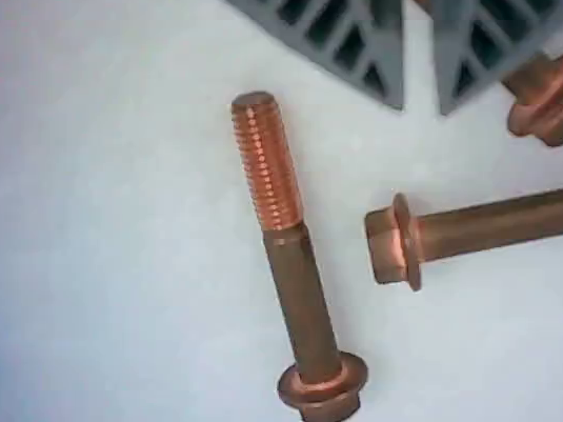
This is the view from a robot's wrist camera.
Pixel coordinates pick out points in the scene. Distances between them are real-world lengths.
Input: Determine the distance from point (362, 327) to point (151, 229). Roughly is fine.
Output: approx. 4 in
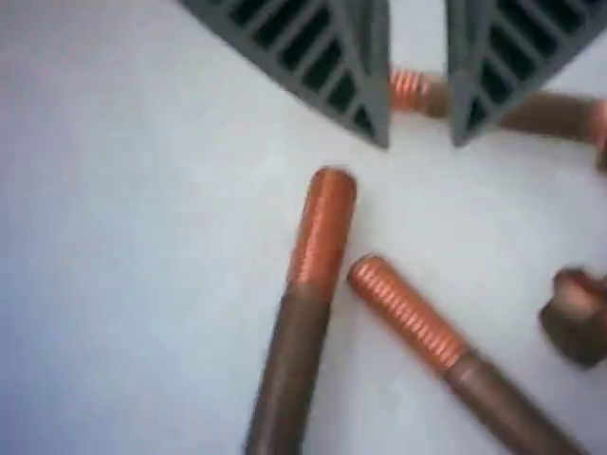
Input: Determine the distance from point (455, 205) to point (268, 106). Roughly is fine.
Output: approx. 4 in
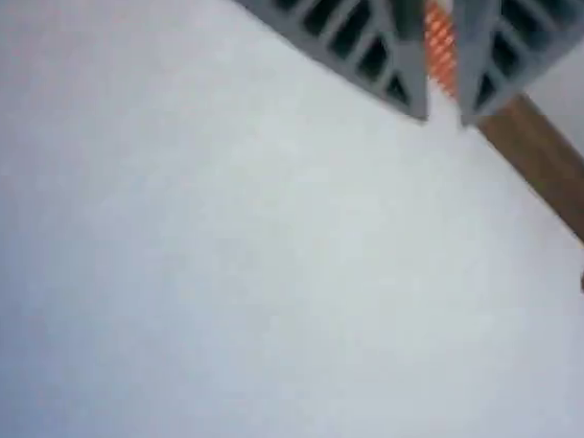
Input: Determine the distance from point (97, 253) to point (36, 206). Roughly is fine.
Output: approx. 1 in
